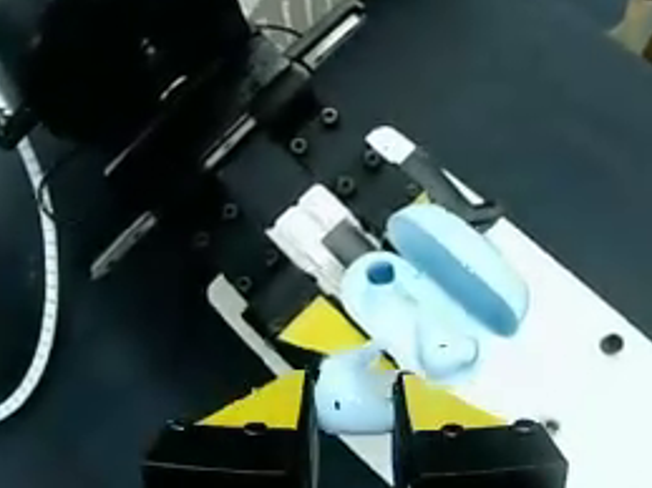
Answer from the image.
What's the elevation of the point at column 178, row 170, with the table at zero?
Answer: 16.2 centimetres
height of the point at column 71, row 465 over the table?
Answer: 0.0 centimetres
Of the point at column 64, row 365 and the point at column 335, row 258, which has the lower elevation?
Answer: the point at column 64, row 365
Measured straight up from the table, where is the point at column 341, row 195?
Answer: 15.5 centimetres
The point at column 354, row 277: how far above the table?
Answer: 15.7 centimetres
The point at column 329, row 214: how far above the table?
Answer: 15.4 centimetres
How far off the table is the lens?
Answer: 30.8 centimetres
